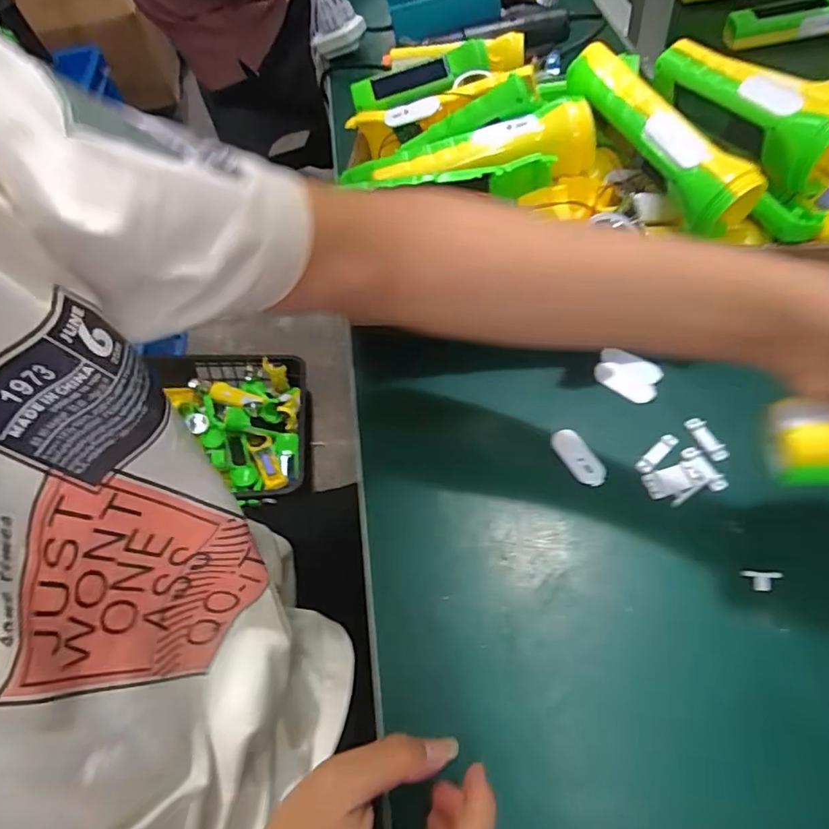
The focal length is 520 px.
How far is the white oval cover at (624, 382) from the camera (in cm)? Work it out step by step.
Edges: (593, 371), (661, 377)
True span ≈ 5.4 cm
Apparent span = sqrt((661 - 593)^2 + (377 - 371)^2) = 68 px
Distance from the camera = focal length * true span / apparent span = 520 * 5.4 / 68 = 41.3 cm
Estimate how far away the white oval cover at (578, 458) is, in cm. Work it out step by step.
Edges: (556, 431), (601, 485)
True span ≈ 5.2 cm
Apparent span = sqrt((601 - 556)^2 + (485 - 431)^2) = 70 px
Distance from the camera = focal length * true span / apparent span = 520 * 5.2 / 70 = 38.6 cm
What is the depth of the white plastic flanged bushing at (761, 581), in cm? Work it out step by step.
Edges: (739, 575), (783, 577)
True span ≈ 2.8 cm
Apparent span = sqrt((783 - 739)^2 + (577 - 575)^2) = 44 px
Distance from the camera = focal length * true span / apparent span = 520 * 2.8 / 44 = 33.1 cm
